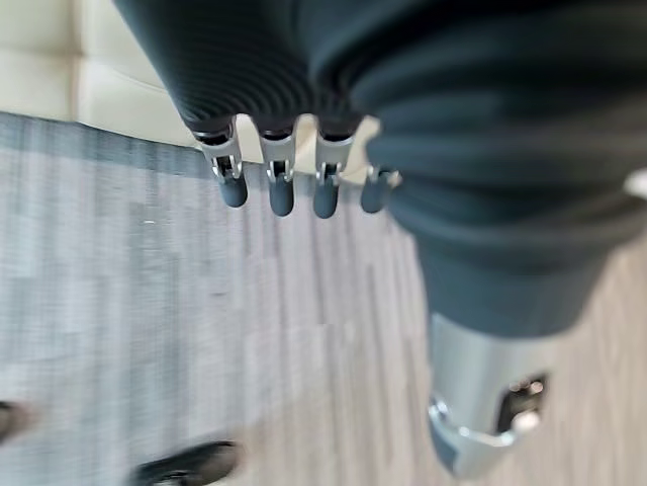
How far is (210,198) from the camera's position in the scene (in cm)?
66.7

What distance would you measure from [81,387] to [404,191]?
0.63m

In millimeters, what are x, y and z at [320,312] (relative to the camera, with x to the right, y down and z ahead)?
(-21, 128, 780)

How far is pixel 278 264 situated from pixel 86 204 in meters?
0.37

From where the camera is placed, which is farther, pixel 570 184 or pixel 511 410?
pixel 511 410

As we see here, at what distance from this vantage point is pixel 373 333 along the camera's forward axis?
2.851ft

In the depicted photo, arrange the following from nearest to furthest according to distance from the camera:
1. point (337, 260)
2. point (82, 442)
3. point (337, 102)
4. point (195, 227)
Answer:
point (337, 102) → point (82, 442) → point (195, 227) → point (337, 260)

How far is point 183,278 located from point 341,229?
41.6 centimetres

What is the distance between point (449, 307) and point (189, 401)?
639mm

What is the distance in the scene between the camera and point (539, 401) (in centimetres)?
7.4

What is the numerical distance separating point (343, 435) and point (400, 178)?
0.83 meters

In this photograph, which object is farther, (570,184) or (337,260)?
(337,260)

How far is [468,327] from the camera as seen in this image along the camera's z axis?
6.3 cm

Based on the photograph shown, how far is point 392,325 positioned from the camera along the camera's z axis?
915mm

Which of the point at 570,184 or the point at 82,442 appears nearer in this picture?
the point at 570,184

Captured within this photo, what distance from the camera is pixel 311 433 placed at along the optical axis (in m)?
0.71

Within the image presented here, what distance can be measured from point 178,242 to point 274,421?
41.6cm

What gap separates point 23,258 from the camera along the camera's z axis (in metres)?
0.48

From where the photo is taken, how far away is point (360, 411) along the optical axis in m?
0.80

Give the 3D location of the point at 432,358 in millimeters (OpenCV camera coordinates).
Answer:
(25, 24, 77)

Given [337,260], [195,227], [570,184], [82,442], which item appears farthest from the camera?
[337,260]

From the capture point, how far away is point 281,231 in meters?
0.75

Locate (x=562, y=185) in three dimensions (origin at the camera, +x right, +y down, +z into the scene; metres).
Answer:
(0.033, -0.011, 0.045)
